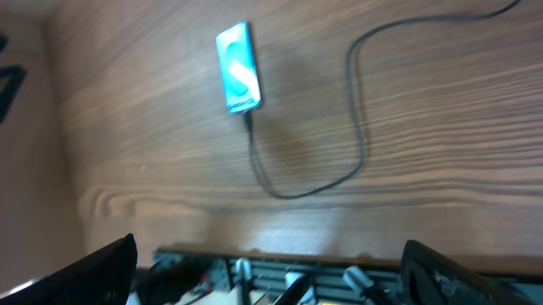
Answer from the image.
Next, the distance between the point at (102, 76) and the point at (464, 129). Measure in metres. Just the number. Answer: 0.796
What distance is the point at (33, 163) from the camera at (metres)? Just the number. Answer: 0.804
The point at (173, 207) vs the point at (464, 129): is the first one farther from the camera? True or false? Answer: true
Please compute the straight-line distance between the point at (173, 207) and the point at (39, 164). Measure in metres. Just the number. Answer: 0.518
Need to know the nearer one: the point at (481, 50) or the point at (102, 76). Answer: point at (481, 50)
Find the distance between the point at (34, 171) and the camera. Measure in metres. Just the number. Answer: 0.803
